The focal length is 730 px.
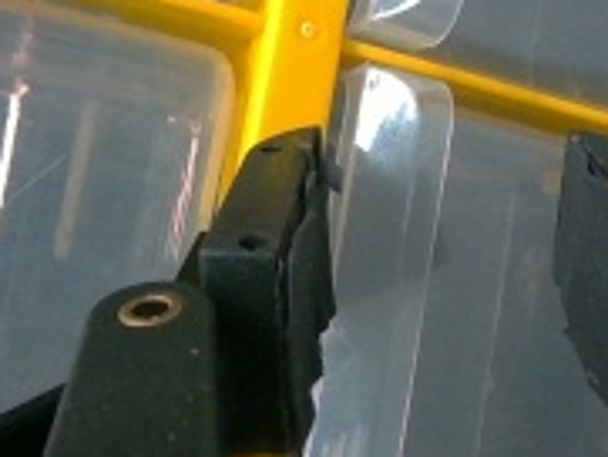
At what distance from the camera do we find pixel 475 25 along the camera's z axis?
119 mm

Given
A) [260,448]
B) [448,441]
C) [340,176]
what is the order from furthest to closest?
[448,441], [340,176], [260,448]

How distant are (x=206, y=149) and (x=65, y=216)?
0.071 ft

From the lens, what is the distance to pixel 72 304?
9.6 centimetres

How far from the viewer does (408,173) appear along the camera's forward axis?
0.318 feet

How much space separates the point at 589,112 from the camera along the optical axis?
0.419 ft

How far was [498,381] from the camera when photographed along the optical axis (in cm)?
12.6

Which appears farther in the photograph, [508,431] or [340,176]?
[508,431]

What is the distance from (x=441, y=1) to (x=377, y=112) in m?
0.020

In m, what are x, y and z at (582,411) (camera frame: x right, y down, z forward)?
(0.048, 0.032, 0.125)

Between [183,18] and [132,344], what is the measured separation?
0.057m

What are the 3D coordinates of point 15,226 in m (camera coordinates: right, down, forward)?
(-0.039, 0.000, 0.105)

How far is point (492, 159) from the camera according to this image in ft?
0.408

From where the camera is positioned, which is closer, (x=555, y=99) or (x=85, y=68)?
(x=85, y=68)

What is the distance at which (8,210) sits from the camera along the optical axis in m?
0.104

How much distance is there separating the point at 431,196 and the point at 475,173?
2.9 cm

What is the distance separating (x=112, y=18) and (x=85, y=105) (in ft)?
0.043

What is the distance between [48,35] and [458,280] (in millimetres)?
74

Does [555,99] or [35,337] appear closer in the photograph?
[35,337]

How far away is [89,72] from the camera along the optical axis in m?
0.105

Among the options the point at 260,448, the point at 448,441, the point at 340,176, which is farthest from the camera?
the point at 448,441

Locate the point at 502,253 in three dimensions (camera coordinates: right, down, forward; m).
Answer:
(0.035, 0.004, 0.126)

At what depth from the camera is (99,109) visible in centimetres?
10.6
